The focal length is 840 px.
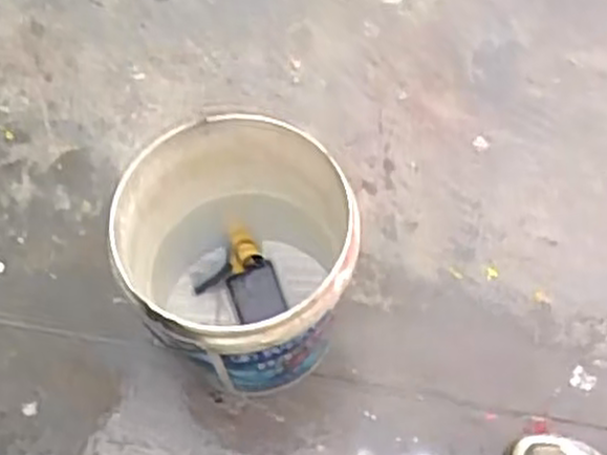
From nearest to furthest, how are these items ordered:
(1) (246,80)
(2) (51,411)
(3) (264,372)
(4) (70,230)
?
(3) (264,372)
(2) (51,411)
(4) (70,230)
(1) (246,80)

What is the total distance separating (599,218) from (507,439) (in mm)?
437

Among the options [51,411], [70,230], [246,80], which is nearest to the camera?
[51,411]

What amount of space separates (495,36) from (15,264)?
0.96 meters

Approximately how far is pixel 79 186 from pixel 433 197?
63.5cm

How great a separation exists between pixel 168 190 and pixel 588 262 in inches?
28.71

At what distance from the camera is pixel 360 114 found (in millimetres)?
1570

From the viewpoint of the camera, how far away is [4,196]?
4.938 ft

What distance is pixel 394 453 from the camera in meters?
1.28

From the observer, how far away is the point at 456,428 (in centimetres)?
130.4

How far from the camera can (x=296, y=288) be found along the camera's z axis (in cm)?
141.9

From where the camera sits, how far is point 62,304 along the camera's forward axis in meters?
1.45

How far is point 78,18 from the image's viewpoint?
1.73 metres

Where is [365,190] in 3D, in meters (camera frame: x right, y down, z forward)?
(0.111, -0.067, 1.498)

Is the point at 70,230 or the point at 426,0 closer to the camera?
the point at 70,230

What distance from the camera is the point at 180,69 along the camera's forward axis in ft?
5.46

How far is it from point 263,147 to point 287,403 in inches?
16.55

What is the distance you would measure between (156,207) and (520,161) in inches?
27.01

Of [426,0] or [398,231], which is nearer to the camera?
[398,231]

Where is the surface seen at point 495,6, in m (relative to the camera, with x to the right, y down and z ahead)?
(0.381, -0.438, 1.650)

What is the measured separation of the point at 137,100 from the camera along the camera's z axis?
5.331 feet

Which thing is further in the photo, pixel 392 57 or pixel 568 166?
pixel 392 57

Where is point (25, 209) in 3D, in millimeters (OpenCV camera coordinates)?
(-485, -32, 1490)
